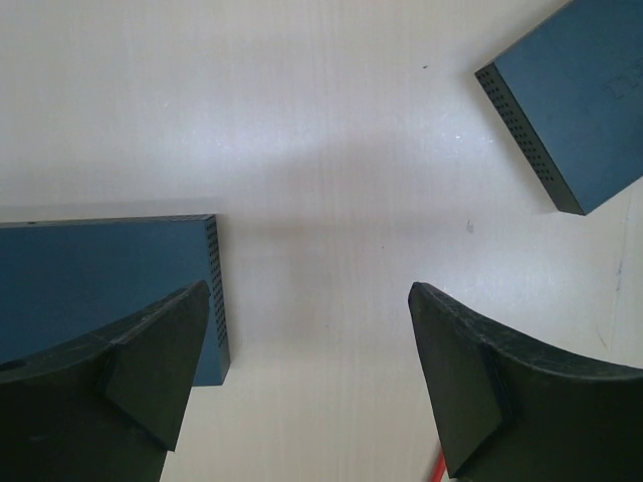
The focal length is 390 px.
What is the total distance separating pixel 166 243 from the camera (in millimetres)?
212

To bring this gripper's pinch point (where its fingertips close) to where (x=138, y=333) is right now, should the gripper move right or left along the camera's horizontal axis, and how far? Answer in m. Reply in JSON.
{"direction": "left", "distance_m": 0.039}

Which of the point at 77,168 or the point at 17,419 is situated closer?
the point at 17,419

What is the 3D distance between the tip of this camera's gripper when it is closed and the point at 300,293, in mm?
98

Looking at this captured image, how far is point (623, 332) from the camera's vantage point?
0.256 m

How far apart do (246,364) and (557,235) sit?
213 mm

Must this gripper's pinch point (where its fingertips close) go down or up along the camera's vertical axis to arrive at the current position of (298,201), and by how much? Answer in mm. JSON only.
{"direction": "up", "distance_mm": 43}

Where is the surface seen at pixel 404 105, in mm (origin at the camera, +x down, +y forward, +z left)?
(-81, 225, -46)

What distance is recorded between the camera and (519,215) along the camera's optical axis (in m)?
0.239

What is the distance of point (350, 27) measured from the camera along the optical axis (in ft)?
0.707

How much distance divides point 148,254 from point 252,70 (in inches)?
4.61

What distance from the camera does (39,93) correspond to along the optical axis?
219 mm

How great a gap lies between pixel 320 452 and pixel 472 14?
28.9 cm

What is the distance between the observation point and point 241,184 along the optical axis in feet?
0.761

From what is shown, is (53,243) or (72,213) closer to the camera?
(53,243)

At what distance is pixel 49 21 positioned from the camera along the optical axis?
0.211m

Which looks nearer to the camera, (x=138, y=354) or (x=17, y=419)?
(x=17, y=419)

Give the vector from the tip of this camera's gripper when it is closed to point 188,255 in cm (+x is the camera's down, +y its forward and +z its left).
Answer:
(-1.1, 6.4, 6.8)

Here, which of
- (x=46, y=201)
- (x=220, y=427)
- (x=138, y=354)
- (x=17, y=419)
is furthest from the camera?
(x=220, y=427)

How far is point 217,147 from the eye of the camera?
8.94 inches

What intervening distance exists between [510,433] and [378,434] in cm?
21.6

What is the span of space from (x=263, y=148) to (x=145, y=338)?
0.153 metres

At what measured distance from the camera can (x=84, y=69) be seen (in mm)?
217

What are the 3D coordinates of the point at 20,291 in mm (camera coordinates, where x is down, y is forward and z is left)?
(25, 216, 169)

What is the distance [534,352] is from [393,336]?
17.8 centimetres

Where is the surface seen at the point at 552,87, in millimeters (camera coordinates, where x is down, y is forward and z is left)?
(-82, 202, -118)

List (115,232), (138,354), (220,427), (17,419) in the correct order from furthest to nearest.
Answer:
1. (220,427)
2. (115,232)
3. (138,354)
4. (17,419)
